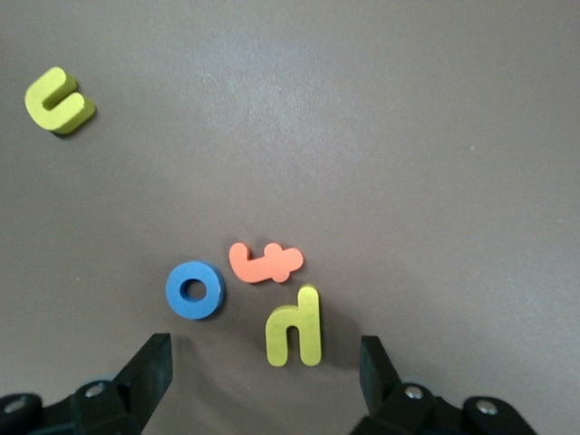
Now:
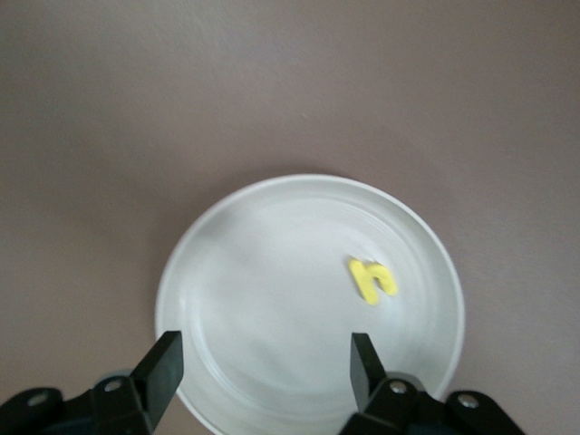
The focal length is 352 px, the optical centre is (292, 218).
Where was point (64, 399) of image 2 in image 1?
on the gripper
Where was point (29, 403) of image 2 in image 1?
on the gripper
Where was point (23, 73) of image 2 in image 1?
[334, 376]
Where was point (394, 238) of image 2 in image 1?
out of view
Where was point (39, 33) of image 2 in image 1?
[360, 318]
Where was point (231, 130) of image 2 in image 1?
out of view
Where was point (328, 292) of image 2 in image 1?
out of view
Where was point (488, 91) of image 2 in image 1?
out of view
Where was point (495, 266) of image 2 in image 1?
out of view
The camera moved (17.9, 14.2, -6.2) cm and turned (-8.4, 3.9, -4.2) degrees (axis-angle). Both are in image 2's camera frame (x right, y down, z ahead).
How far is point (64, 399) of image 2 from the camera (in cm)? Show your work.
Match in image 1: it moves with the camera, so can't triangulate
Depth ≈ 25.8 cm
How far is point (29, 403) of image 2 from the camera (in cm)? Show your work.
Match in image 1: it moves with the camera, so can't triangulate
Depth ≈ 9.9 cm
